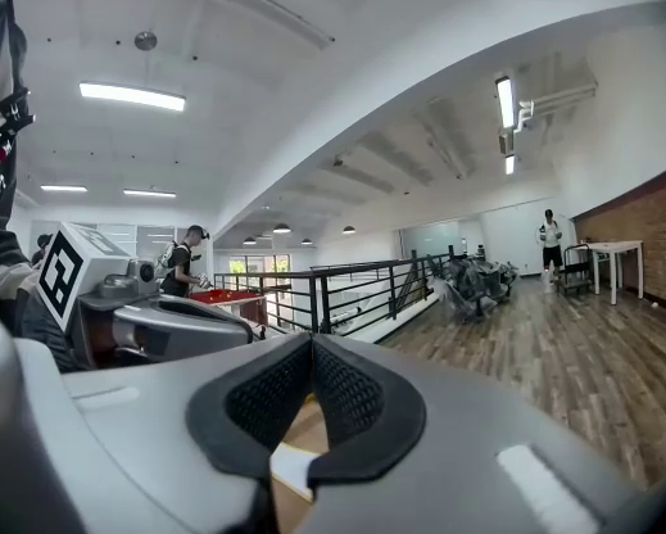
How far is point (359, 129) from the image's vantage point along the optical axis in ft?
4.401

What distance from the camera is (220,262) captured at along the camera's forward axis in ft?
18.111

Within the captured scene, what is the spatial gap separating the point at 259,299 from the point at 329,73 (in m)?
2.520

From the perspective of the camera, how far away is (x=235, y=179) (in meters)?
3.615

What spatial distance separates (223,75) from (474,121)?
4.333m

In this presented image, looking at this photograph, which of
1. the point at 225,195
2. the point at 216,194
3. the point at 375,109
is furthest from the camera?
the point at 216,194

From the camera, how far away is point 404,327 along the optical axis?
9.371 ft

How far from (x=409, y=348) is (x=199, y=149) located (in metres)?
5.154

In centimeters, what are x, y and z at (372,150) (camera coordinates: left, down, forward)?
(-90.1, -245.2, 365.3)

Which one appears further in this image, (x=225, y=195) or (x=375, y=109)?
(x=225, y=195)

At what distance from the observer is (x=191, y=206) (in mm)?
4466

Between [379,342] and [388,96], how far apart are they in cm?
257.6

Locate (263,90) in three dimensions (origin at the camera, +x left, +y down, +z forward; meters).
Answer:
(0.973, -2.558, 1.998)

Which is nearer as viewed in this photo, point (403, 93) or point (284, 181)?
point (403, 93)

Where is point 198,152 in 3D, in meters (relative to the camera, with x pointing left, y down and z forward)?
(2.938, -2.453, 3.146)

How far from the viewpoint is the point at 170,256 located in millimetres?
1658

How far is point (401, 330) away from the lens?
278.4cm

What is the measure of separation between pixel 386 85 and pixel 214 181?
17.434ft

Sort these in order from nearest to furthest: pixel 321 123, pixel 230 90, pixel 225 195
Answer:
1. pixel 321 123
2. pixel 230 90
3. pixel 225 195

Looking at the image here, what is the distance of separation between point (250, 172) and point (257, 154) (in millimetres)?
351

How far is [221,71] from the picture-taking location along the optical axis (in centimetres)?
147.9

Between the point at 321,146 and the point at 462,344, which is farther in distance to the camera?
the point at 462,344

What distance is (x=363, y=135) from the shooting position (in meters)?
1.428
